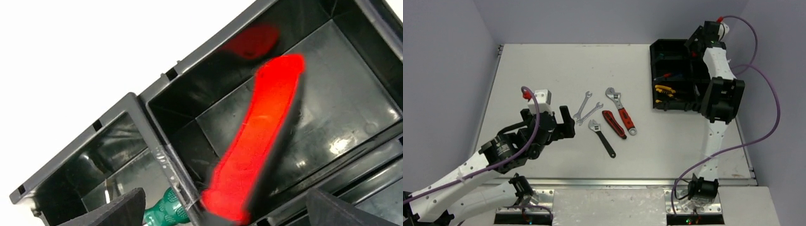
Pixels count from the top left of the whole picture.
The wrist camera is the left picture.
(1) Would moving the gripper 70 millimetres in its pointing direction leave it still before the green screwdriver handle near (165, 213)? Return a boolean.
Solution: false
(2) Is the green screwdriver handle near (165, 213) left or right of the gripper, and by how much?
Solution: 50 millimetres left
